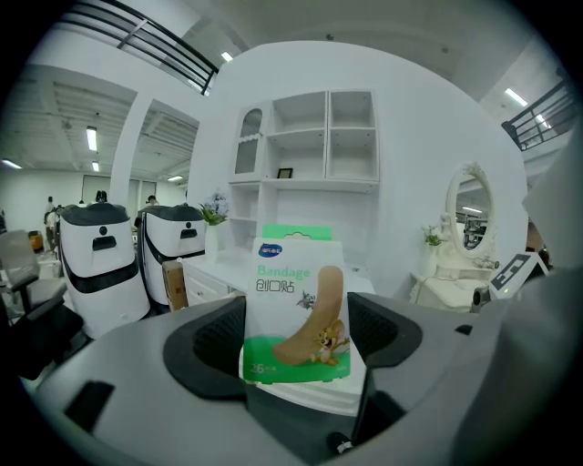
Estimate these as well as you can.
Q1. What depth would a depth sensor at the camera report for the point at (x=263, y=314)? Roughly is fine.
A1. 81 millimetres

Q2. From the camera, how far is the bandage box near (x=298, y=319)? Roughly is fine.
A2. 81 millimetres

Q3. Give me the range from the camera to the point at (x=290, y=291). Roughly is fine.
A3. 89 millimetres

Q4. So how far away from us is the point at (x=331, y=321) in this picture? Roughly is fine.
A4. 81 millimetres

